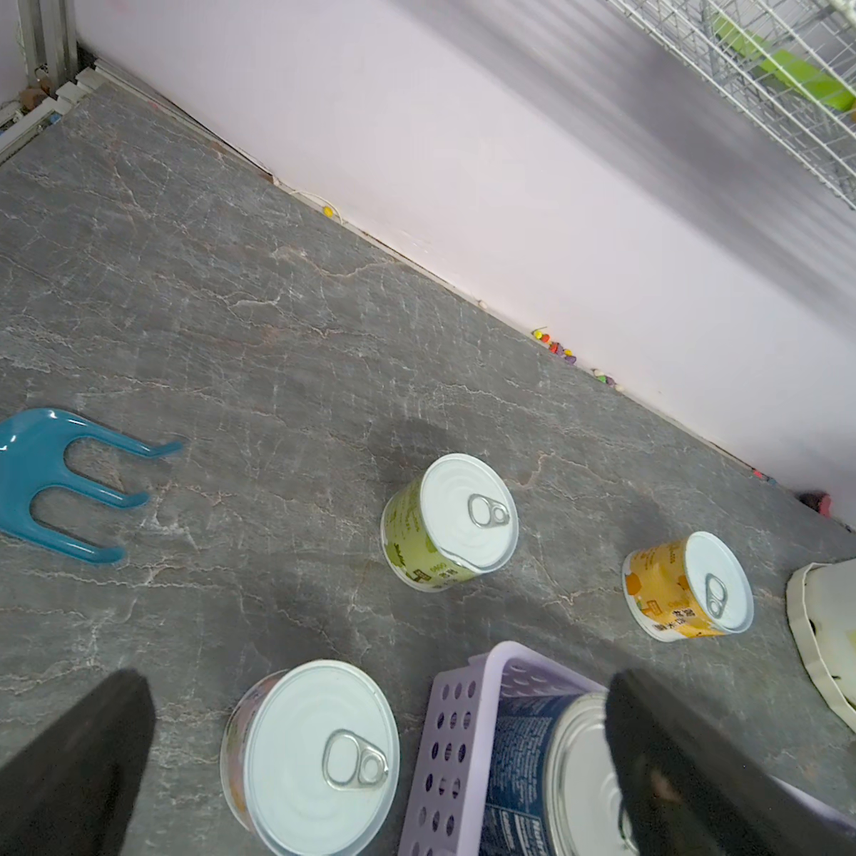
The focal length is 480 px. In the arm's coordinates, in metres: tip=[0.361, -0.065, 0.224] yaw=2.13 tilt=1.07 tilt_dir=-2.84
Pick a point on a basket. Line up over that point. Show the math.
Basket: at (466, 747)
Going straight down, the gripper lands at: (203, 720)
Error right in the picture ≈ 0.114 m
Error up in the picture ≈ -0.011 m
Picture right, in the arm's axes = (cos(yaw), sin(yaw)) = (cos(2.13), sin(2.13)) = (-0.531, 0.848)
Picture up, in the arm's axes = (-sin(yaw), cos(yaw)) = (-0.848, -0.531)
Move = error right · picture right + error up · picture up = 0.114 · (-0.531, 0.848) + (-0.011) · (-0.848, -0.531) = (-0.051, 0.103) m
Target = tip + move = (0.361, -0.065) + (-0.051, 0.103) = (0.310, 0.038) m
Distance to move = √((-0.051)² + 0.103²) = 0.115 m
Already lined up (within 0.02 m)? 0.115 ≥ 0.02, so no
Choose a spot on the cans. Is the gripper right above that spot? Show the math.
Cans: at (323, 747)
Going straight down, the gripper lands at: (203, 720)
Error right in the picture ≈ 0.046 m
Error up in the picture ≈ -0.011 m
Picture right, in the arm's axes = (cos(yaw), sin(yaw)) = (cos(2.13), sin(2.13)) = (-0.531, 0.848)
Picture up, in the arm's axes = (-sin(yaw), cos(yaw)) = (-0.848, -0.531)
Move = error right · picture right + error up · picture up = 0.046 · (-0.531, 0.848) + (-0.011) · (-0.848, -0.531) = (-0.015, 0.045) m
Target = tip + move = (0.361, -0.065) + (-0.015, 0.045) = (0.346, -0.020) m
Distance to move = √((-0.015)² + 0.045²) = 0.047 m
Lined up (within 0.02 m)? 0.047 ≥ 0.02, so no
